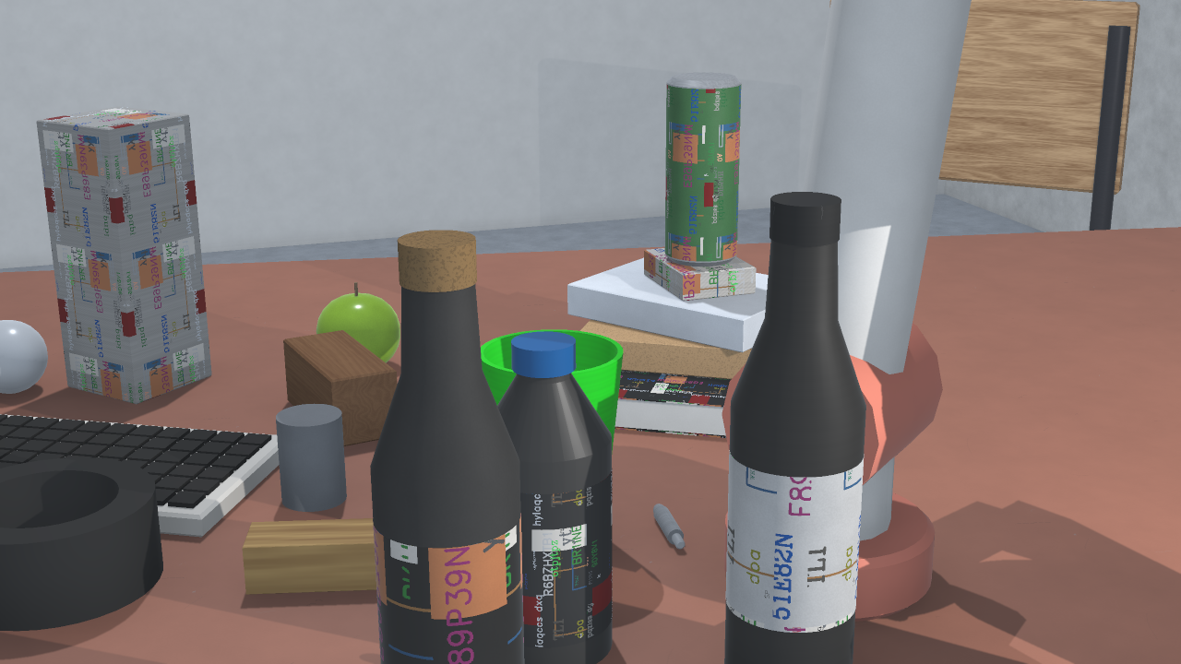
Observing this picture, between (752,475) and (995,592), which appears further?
(995,592)

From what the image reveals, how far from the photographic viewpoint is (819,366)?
0.634m

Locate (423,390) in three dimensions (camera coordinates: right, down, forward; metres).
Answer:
(-0.064, 0.023, 0.571)

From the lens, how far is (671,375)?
1.049 metres

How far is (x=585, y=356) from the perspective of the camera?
2.773 ft

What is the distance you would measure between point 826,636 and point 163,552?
1.263ft

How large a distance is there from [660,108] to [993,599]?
375.9cm

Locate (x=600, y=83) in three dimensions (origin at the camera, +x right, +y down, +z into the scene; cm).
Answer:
(2.9, -73.2, 436.6)

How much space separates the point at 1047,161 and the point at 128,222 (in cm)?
140.4

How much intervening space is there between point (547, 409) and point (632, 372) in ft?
1.253

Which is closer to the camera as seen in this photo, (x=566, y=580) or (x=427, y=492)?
(x=427, y=492)

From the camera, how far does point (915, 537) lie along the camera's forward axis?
2.516 feet

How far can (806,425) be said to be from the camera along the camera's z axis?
2.076 ft

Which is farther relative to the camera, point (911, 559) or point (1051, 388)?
point (1051, 388)

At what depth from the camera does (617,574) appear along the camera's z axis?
2.644 feet

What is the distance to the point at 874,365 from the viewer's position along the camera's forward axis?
0.732 m

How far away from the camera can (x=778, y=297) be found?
2.088 ft
